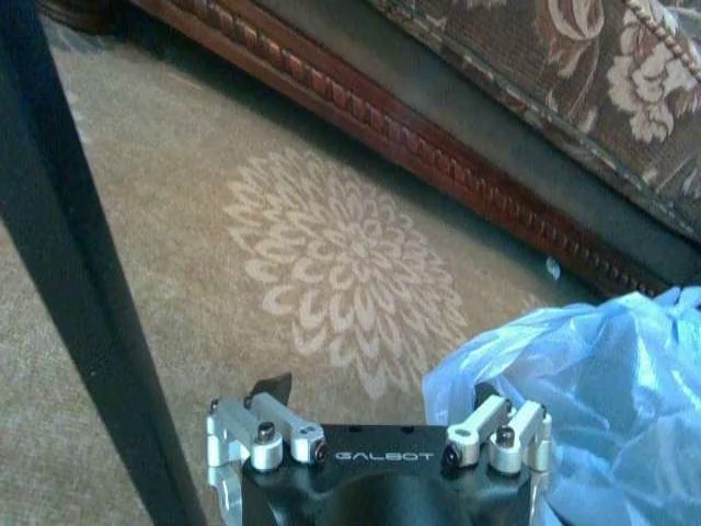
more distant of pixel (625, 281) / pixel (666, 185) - Pixel (625, 281)
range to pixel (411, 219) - 30.8 inches
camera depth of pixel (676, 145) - 26.3 inches
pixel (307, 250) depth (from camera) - 21.1 inches
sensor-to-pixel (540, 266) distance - 39.9 inches
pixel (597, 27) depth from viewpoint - 22.1 inches
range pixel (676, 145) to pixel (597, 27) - 10.6 inches
